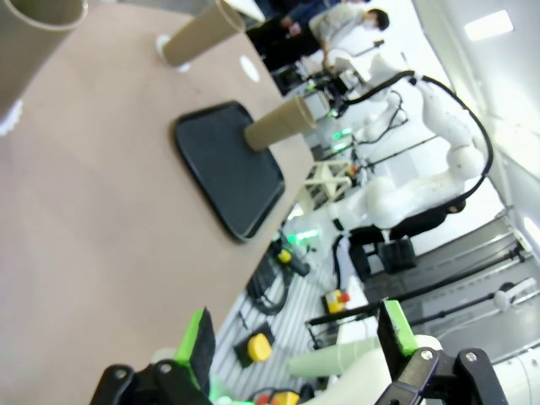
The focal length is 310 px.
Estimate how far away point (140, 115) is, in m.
0.448
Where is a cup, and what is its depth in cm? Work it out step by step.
Location: (291, 118)
Endpoints: (271, 111), (284, 138)
Span in the image = √((284 - 271)² + (138 - 111)²) = 30 px
True span ≈ 7.1 cm
Distance from the camera = focal length · true span / span in the image = 310 · 7.1 / 30 = 73.4 cm
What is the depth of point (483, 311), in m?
2.744
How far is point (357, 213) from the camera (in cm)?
104.6
